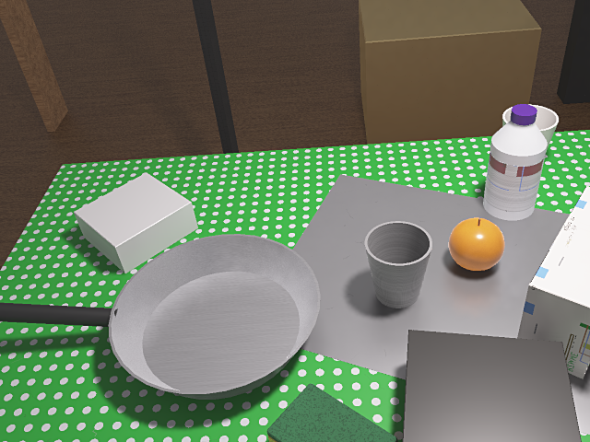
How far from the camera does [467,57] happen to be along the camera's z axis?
2.37 m

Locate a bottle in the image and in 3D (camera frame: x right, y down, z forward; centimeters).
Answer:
(515, 166), at (27.7, -6.9, 74.6)

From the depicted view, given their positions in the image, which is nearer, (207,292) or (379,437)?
(379,437)

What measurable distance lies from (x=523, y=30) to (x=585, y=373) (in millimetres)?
1988

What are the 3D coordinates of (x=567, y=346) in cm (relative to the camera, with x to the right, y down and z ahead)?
(27.1, 12.5, 59.1)

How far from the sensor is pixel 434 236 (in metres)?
0.79

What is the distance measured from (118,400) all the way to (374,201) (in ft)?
1.44

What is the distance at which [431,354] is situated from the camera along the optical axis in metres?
0.58

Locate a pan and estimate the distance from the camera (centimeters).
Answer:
[203,316], 71.5 centimeters

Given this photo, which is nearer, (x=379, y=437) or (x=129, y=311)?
(x=379, y=437)

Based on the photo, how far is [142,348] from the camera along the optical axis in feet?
2.25

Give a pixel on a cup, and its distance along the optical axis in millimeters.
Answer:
[397, 249], 715 millimeters

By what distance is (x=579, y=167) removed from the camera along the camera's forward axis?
878 millimetres

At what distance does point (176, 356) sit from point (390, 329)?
0.24m

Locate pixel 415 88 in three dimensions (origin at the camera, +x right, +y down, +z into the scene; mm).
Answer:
(498, -548, 2458)

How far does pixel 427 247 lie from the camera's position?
0.68 m

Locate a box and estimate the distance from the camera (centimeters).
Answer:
(136,221), 79.9 centimeters

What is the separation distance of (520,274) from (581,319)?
6.46 inches

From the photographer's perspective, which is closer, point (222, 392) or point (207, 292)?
point (222, 392)

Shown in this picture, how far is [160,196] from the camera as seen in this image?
0.84 m

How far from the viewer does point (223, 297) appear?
0.73m
